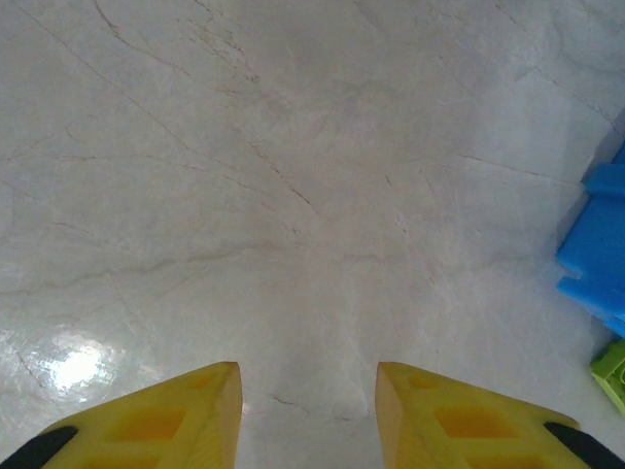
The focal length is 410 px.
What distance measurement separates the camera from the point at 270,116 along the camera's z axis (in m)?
0.18

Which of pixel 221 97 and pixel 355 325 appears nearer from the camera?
pixel 221 97

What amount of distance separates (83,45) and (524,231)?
22.9 cm

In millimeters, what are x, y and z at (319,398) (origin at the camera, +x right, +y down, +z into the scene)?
(4, 85, 211)

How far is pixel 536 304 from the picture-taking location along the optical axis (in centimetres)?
23.6

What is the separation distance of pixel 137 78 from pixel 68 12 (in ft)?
0.11

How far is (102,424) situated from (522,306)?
229 mm

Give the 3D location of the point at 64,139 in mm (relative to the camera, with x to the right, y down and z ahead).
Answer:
(-100, -38, 159)

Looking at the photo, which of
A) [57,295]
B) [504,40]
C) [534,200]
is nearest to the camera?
[57,295]

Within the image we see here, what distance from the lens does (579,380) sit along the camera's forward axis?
25.6 centimetres

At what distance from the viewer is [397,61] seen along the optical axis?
0.19 metres

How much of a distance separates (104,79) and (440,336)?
0.668 feet

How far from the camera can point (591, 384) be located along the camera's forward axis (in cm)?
25.9

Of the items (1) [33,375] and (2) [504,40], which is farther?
(2) [504,40]

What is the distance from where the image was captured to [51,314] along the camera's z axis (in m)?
0.17

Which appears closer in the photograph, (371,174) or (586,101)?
(371,174)

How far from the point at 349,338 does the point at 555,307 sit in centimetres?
12.8

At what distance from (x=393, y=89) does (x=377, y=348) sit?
13.1 cm

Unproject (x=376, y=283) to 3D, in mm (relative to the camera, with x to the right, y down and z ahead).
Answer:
(32, 25, 206)

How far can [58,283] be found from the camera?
16.9cm

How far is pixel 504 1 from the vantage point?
194 millimetres

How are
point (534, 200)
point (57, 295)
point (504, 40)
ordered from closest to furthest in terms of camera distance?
1. point (57, 295)
2. point (504, 40)
3. point (534, 200)

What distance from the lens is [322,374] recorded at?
0.21 meters
